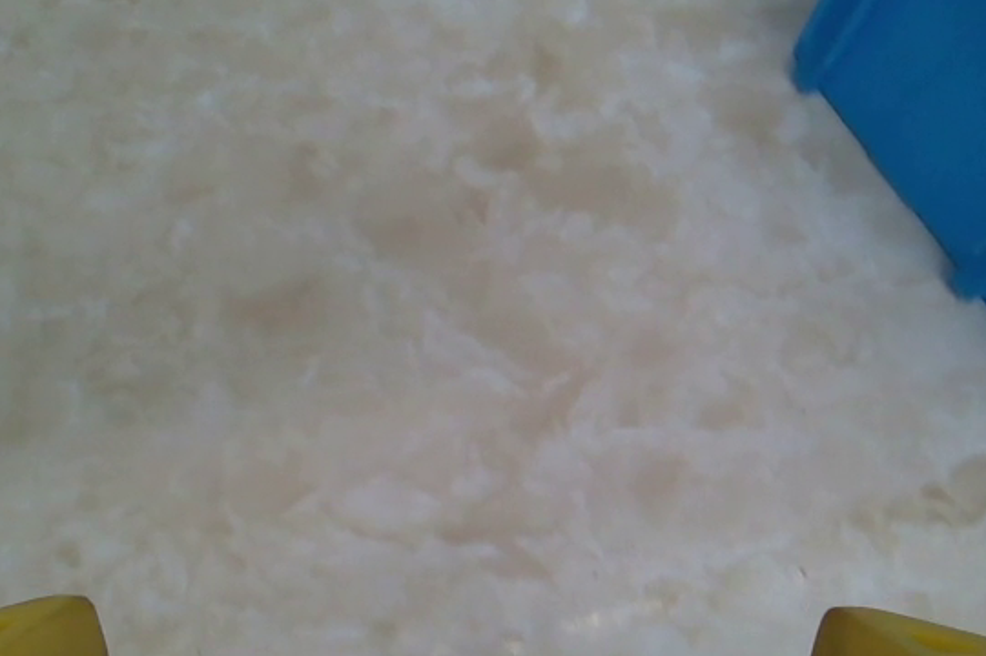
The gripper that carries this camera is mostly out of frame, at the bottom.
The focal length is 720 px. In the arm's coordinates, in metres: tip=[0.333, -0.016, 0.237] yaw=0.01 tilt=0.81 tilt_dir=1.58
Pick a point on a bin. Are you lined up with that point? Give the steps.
Bin: pixel (946, 81)
Going straight down, the gripper lands at: (457, 641)
Offset right in the image ≈ 0.214 m
Offset up in the image ≈ 0.231 m
Image right, in the arm's axes = (cos(yaw), sin(yaw)) = (cos(0.01), sin(0.01)) = (1.000, 0.010)
Image up, in the arm's axes = (-sin(yaw), cos(yaw)) = (-0.010, 1.000)
Move = offset right × image right + offset up × image up = 0.214 × (1.000, 0.010) + 0.231 × (-0.010, 1.000) = (0.212, 0.233) m
Goal = tip + move = (0.333, -0.016) + (0.212, 0.233) = (0.545, 0.217) m
Distance to move = √(0.212² + 0.233²) = 0.315 m
Lined up (within 0.02 m)? 0.315 ≥ 0.02, so no
